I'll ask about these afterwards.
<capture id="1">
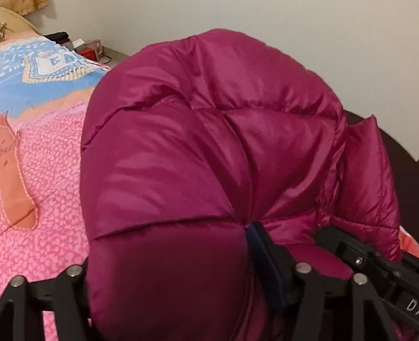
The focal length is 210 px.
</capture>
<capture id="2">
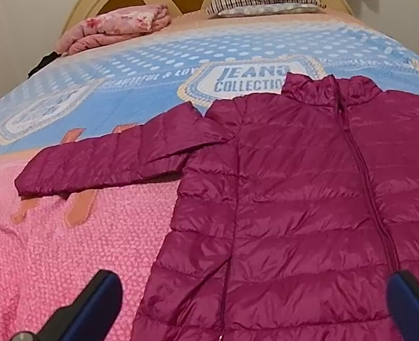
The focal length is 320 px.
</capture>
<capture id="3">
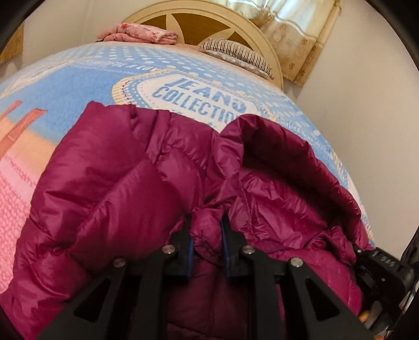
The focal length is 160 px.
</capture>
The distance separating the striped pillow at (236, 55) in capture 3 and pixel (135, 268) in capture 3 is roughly 128.3 cm.
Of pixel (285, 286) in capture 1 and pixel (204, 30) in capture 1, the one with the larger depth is pixel (204, 30) in capture 1.
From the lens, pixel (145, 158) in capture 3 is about 11.0 cm away.
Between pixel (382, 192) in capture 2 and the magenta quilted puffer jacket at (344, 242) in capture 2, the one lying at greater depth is pixel (382, 192) in capture 2.
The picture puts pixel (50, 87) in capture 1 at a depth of 27.0 cm.
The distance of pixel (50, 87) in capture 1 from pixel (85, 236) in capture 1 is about 30.0 cm.
